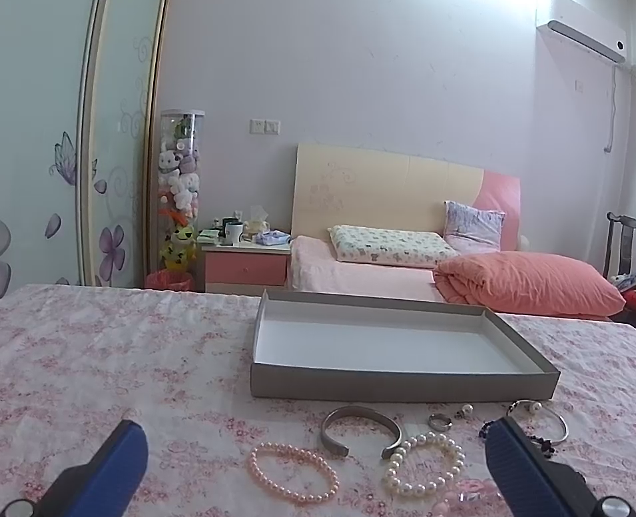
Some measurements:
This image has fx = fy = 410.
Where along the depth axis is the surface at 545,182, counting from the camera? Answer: 259.5 cm
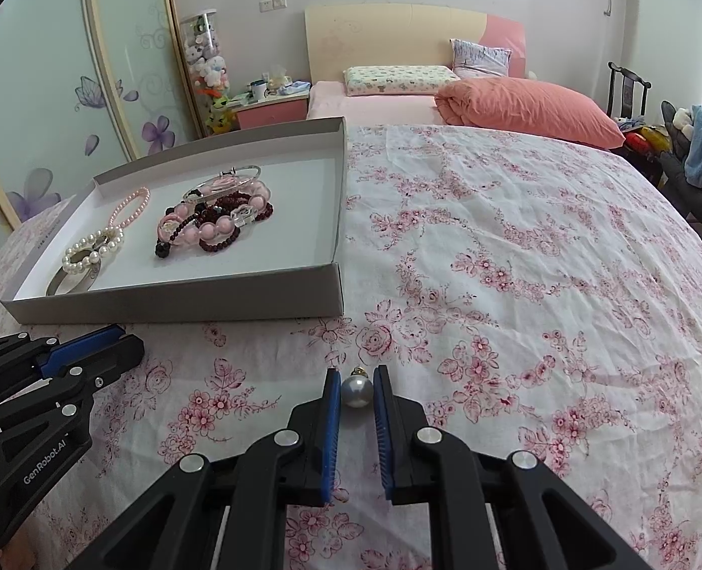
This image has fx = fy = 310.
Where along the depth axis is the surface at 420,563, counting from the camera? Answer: 7.4 cm
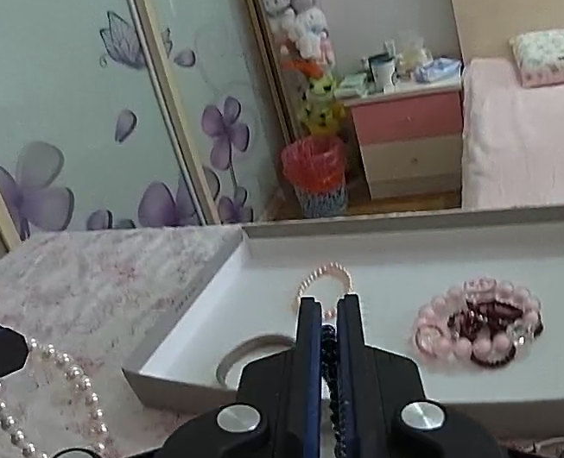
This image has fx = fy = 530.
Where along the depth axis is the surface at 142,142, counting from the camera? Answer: 161.0 cm
